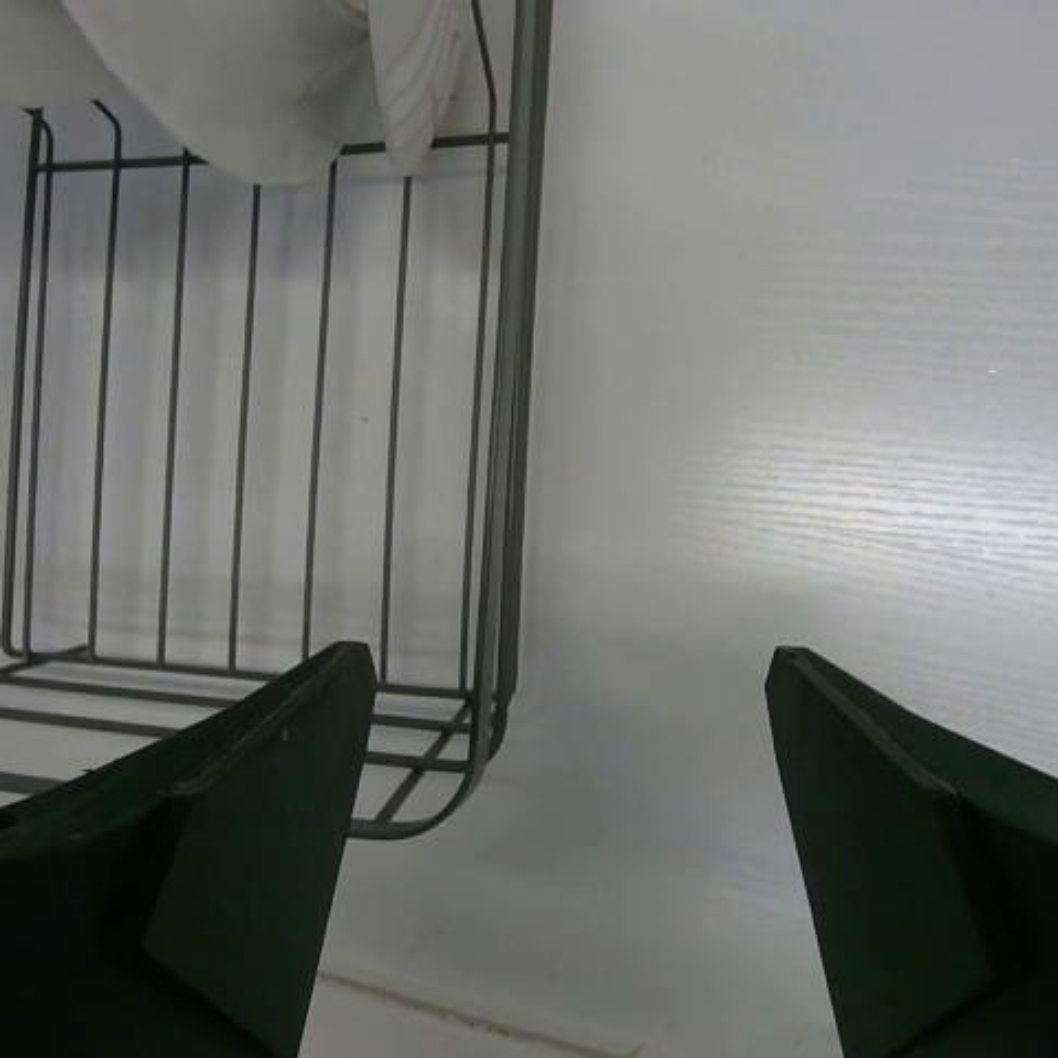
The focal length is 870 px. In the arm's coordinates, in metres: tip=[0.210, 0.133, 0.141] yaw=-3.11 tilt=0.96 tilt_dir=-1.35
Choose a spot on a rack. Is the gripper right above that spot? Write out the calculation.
Rack: at (225, 375)
Going straight down, the gripper lands at: (681, 637)
Error right in the picture ≈ -0.175 m
Error up in the picture ≈ 0.101 m
Picture right, in the arm's axes = (cos(yaw), sin(yaw)) = (cos(-3.11), sin(-3.11)) = (-1.000, -0.032)
Picture up, in the arm's axes = (-sin(yaw), cos(yaw)) = (0.032, -1.000)
Move = error right × picture right + error up × picture up = -0.175 × (-1.000, -0.032) + 0.101 × (0.032, -1.000) = (0.178, -0.095) m
New position = tip + move = (0.210, 0.133) + (0.178, -0.095) = (0.388, 0.038) m
Distance to move = √(0.178² + (-0.095)²) = 0.202 m
Lined up (within 0.02 m)? 0.202 ≥ 0.02, so no
